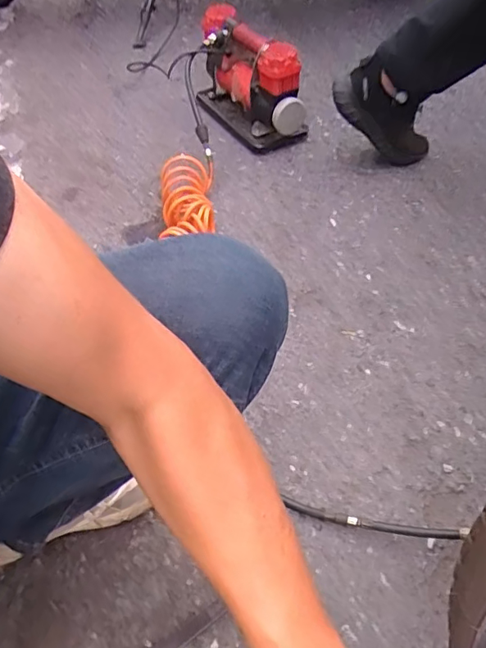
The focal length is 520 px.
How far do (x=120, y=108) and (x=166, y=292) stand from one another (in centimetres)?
107.4

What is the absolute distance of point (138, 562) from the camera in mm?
592

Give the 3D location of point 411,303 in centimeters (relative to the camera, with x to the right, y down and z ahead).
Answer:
(26.0, -3.0, 81.9)

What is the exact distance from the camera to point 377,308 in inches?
32.19

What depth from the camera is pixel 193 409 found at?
0.29 meters

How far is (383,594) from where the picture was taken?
0.54 meters

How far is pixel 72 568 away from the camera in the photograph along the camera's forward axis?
591 millimetres

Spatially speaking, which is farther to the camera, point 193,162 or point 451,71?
point 193,162

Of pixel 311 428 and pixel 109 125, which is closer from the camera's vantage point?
pixel 311 428

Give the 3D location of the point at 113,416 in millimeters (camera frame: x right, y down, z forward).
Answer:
(-73, 52, 291)

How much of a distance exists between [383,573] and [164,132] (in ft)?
3.22

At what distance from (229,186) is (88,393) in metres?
0.84

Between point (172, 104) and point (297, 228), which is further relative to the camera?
point (172, 104)

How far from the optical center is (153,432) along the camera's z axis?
11.15 inches

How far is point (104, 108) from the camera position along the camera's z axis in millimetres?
1299

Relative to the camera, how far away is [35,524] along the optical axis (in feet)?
1.62

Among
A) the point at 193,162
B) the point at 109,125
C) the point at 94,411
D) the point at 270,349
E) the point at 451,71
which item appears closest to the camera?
the point at 94,411

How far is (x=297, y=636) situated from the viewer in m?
0.30

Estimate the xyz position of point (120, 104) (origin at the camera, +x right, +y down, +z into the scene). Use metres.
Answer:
(-0.292, -0.520, 1.293)

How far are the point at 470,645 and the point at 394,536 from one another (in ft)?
0.88

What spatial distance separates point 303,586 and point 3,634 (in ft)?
1.37

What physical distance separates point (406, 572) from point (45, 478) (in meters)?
0.41

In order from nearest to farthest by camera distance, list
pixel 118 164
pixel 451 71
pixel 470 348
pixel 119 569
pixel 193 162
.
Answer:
pixel 119 569
pixel 470 348
pixel 451 71
pixel 193 162
pixel 118 164
